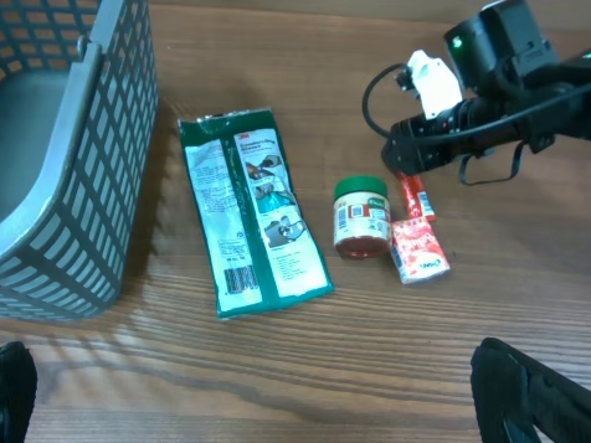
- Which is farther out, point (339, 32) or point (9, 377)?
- Point (339, 32)
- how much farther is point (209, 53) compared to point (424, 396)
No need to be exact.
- Approx. 203 millimetres
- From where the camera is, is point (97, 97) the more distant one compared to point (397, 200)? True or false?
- False
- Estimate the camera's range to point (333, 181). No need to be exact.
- Approx. 563 millimetres
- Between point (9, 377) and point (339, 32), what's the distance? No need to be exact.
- Approx. 734 millimetres
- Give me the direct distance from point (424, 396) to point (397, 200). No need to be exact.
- Approx. 245 millimetres
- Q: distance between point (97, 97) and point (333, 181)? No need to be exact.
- Approx. 347 millimetres
